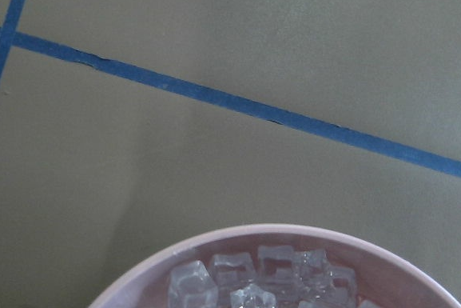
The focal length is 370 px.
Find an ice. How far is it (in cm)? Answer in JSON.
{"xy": [192, 290], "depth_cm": 20.1}
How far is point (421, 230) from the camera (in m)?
0.24
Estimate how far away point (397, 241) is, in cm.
24.2
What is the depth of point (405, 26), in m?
0.24
